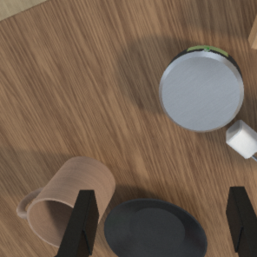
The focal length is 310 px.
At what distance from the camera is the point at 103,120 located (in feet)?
1.269

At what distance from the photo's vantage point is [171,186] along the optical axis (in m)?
0.403

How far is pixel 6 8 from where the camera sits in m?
1.239

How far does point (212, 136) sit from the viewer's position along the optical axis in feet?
1.164

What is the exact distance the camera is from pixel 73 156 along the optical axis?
1.397 ft

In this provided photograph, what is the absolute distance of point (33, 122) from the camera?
1.371 ft

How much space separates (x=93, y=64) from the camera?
35.8cm

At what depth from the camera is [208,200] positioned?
0.397 m
